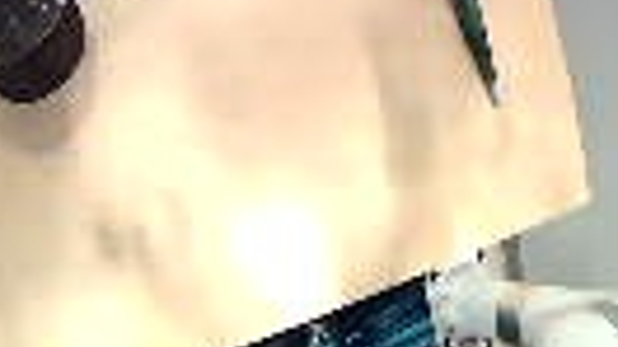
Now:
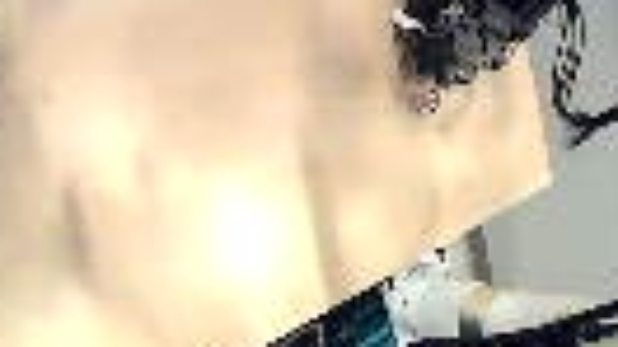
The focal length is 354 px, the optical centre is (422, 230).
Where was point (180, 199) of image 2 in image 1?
[248, 181]
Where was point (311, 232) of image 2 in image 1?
[361, 223]
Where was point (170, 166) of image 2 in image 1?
[242, 151]
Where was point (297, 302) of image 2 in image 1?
[341, 286]
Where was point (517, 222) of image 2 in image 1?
[551, 247]
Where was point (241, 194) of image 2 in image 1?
[302, 183]
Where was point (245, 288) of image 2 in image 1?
[298, 268]
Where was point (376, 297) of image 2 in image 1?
[418, 289]
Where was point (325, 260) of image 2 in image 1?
[372, 251]
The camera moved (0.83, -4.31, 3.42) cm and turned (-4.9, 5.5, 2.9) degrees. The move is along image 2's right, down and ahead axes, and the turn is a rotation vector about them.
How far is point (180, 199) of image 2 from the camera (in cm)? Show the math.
In image 1: (248, 181)
Lens distortion: too large to triangulate
Depth ≈ 30.2 cm
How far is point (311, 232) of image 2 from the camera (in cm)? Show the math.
In image 1: (361, 223)
Lens distortion: small
Corrected for the turn = (361, 223) rotated by (4.9, -5.5, -2.9) degrees = (324, 196)
Shift in y = 196 − 232 = -36 px
Pixels from centre = 196 − 230 = -34 px
Depth = (focal length × move down − pixels from centre × move ahead) / shift = (354 × (-4.31) − (-34) × 3.42) / (-36) = (-1525.74 − (-116.28)) / (-36) = -1409.46 / (-36) = 39.2 cm
